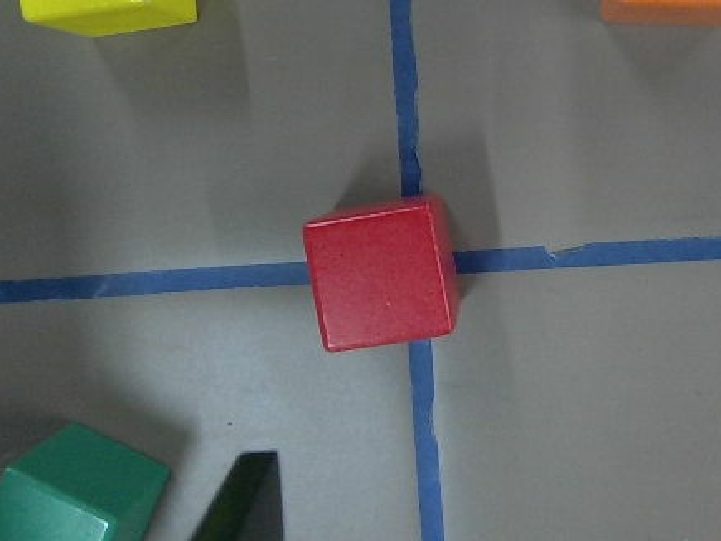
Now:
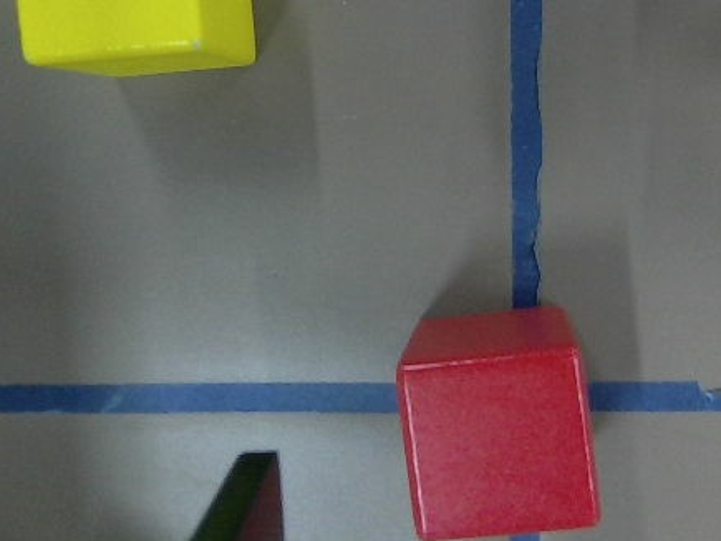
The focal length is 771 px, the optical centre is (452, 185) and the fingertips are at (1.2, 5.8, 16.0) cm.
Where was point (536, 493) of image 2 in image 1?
[407, 311]
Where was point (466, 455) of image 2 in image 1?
[355, 286]
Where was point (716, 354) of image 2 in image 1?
[557, 224]
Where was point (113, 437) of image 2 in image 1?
[104, 317]
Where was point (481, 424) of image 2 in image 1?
[365, 262]
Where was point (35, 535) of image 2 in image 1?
[47, 398]
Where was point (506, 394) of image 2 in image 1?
[382, 240]
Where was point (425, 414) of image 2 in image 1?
[324, 257]
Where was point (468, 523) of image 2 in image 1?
[360, 336]
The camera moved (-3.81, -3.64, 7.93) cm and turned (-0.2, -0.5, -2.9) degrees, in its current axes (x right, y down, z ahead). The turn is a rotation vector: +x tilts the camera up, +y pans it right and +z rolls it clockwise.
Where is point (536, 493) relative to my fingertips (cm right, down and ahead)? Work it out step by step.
In image 1: (407, 311)
Lens distortion: small
Without the rotation = (407, 311) rotated by (0.2, 0.5, 2.9) degrees = (408, 306)
Parallax in y = 306 - 493 = -187 px
Pixels from centre = 306 - 185 = 121 px
Depth = (focal length × move down - pixels from centre × move ahead) / parallax = (771 × (-3.64) - 121 × 7.93) / (-187) = (-2806.44 - 959.53) / (-187) = -3765.97 / (-187) = 20.1 cm
Right of the camera = (x - centre x) × depth / focal length = (536 - 452) × 20.1 / 771 = 2.2 cm
Down from the camera = (y - centre y) × depth / focal length = (493 - 185) × 20.1 / 771 = 8.0 cm
Offset = (right, down, depth) - fingertips = (2.2, 8.0, 20.1) - (1.2, 5.8, 16.0) = (1.0, 2.2, 4.1) cm
Between the fingers? no
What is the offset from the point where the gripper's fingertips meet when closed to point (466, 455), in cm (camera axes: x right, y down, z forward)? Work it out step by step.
In image 1: (355, 286)
Lens distortion: small
Without the rotation = (355, 286) rotated by (0.2, 0.5, 2.9) degrees = (357, 278)
Parallax in y = 278 - 455 = -177 px
Pixels from centre = 278 - 185 = 93 px
Depth = (focal length × move down - pixels from centre × move ahead) / parallax = (771 × (-3.64) - 93 × 7.93) / (-177) = (-2806.44 - 737.49) / (-177) = -3543.93 / (-177) = 20.0 cm
Right of the camera = (x - centre x) × depth / focal length = (466 - 452) × 20.0 / 771 = 0.4 cm
Down from the camera = (y - centre y) × depth / focal length = (455 - 185) × 20.0 / 771 = 7.0 cm
Offset = (right, down, depth) - fingertips = (0.4, 7.0, 20.0) - (1.2, 5.8, 16.0) = (-0.8, 1.2, 4.0) cm
Between the fingers? no
